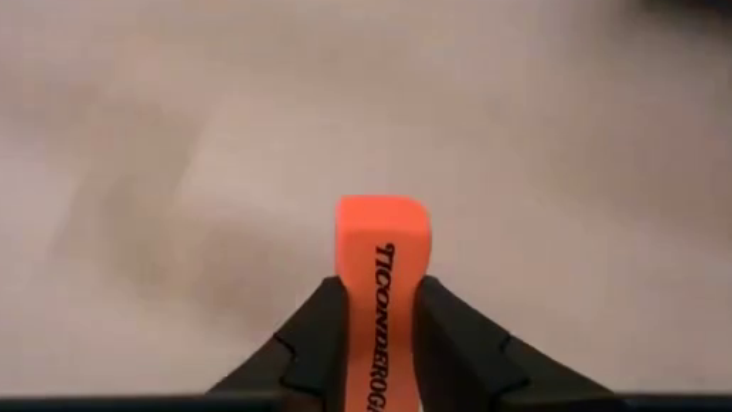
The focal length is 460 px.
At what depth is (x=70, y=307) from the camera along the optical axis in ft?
0.621

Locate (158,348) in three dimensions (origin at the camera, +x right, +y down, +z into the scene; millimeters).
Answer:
(-87, 60, 186)

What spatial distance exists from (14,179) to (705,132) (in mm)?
307

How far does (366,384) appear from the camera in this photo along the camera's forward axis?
100 millimetres

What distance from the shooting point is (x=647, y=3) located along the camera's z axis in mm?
221

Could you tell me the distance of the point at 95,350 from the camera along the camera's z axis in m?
0.186

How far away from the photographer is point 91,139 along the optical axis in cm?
20.5

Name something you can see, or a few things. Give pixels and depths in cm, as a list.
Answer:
- orange eraser (381,272): 9.5 cm

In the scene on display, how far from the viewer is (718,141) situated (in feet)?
0.679

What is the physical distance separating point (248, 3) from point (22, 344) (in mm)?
183

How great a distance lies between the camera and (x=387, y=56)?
215 millimetres

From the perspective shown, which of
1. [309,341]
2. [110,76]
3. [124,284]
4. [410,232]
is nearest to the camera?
[309,341]

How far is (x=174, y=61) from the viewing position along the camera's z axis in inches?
8.41

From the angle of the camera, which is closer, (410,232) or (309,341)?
(309,341)

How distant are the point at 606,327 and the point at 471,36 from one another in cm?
13.8

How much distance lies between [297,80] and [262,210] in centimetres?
6.3

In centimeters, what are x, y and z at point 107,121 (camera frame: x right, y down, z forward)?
(-12.0, -3.9, 20.7)
